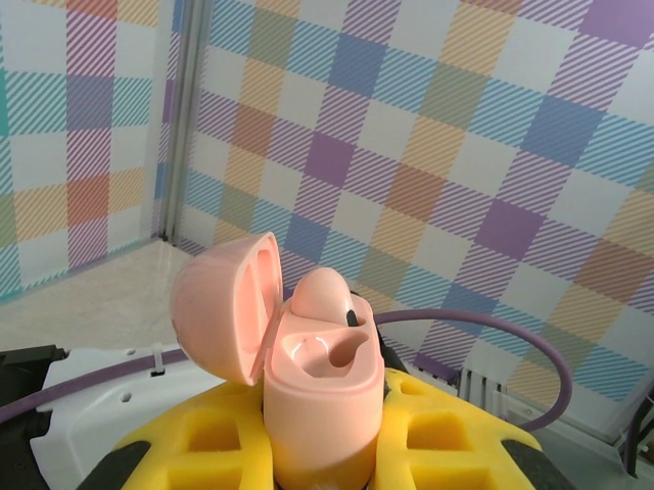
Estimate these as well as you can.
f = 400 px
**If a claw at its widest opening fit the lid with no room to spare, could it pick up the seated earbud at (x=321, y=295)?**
Yes

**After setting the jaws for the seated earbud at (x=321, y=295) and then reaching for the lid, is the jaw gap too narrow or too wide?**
Too narrow

